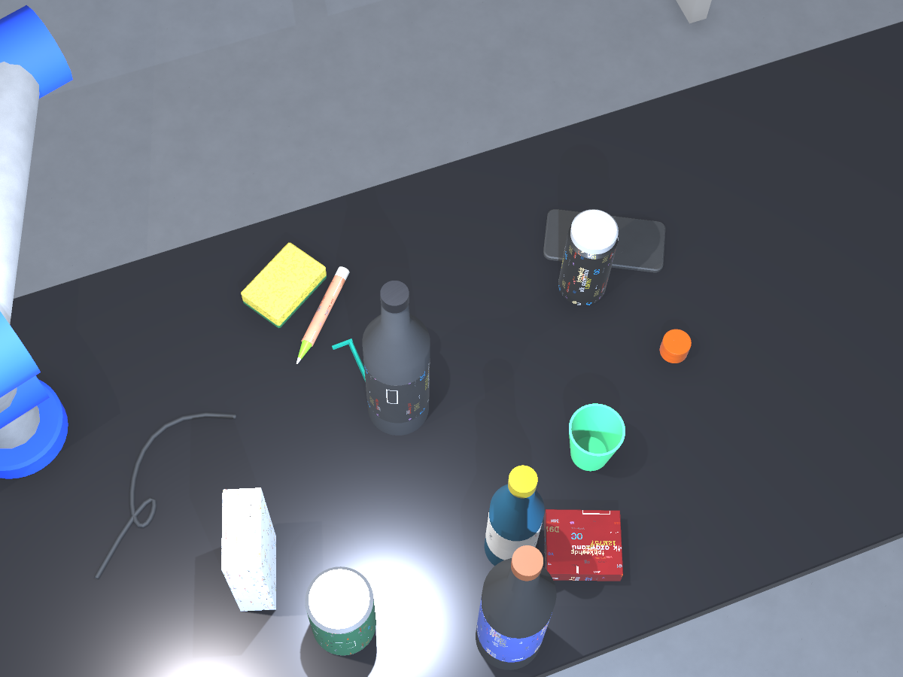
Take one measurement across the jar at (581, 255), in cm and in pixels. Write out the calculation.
Actual span ≈ 6.0 cm
Edge pixels: (564, 251), (612, 263)
Apparent span = √((612 − 564)² + (263 − 251)²) = 49 px
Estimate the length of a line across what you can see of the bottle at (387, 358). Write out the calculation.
Actual span ≈ 7.3 cm
Edge pixels: (363, 358), (429, 358)
Apparent span = 429 − 363 = 66 px
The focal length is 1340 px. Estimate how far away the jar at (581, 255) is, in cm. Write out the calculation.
Depth = focal length × actual span / apparent span = 1340 × 6.0 / 49 = 164.1 cm
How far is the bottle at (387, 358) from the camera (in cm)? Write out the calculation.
Depth = focal length × actual span / apparent span = 1340 × 7.3 / 66 = 148.2 cm
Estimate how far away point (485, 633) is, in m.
1.434
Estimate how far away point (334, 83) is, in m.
2.701
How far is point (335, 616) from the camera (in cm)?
143.3
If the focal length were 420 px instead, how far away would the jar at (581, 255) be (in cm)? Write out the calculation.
Depth = focal length × actual span / apparent span = 420 × 6.0 / 49 = 51.4 cm
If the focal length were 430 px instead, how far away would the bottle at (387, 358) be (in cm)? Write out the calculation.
Depth = focal length × actual span / apparent span = 430 × 7.3 / 66 = 47.6 cm
